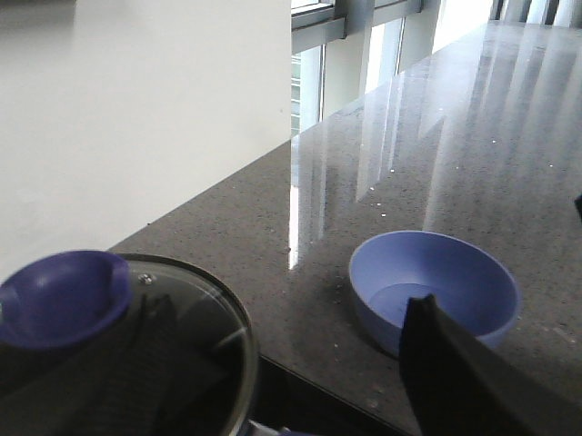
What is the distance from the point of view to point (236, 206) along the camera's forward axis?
2.076ft

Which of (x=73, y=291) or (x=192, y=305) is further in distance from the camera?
(x=192, y=305)

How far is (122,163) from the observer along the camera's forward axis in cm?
53.0

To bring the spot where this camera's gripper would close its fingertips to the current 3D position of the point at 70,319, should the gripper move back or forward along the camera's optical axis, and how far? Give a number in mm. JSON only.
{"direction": "forward", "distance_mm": 86}

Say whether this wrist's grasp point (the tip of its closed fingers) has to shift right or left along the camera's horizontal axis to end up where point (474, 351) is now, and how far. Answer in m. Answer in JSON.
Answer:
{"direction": "right", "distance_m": 0.035}

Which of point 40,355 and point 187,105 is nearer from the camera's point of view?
point 40,355

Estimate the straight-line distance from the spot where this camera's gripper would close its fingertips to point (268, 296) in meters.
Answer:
0.371

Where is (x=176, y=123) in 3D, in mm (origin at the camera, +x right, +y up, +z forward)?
(-150, 100, 589)

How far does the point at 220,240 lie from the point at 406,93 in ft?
2.385

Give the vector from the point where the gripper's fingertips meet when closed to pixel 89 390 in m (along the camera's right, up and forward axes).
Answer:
(-0.030, 0.004, -0.047)

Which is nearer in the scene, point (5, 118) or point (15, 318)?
point (15, 318)

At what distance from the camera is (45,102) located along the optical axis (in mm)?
437

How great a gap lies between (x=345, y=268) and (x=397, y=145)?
377 millimetres

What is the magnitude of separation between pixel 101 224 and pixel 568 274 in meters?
0.541

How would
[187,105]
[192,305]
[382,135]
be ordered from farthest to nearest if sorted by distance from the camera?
1. [382,135]
2. [187,105]
3. [192,305]

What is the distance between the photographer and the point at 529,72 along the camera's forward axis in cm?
129.7

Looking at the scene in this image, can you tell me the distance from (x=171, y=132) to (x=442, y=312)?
0.532m

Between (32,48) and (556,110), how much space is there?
1.021m

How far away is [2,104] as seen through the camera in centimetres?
40.5

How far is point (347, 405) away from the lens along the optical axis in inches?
14.49

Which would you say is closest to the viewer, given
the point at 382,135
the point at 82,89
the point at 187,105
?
the point at 82,89

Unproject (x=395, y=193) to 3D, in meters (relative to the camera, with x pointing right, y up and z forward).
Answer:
(0.156, 0.009, 0.676)

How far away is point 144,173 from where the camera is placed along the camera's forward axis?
1.842 ft

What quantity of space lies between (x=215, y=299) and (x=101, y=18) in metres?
0.346

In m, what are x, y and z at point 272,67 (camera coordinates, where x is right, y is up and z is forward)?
(-0.032, 0.218, 0.741)

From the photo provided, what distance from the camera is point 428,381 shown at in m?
0.095

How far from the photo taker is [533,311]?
46.5 centimetres
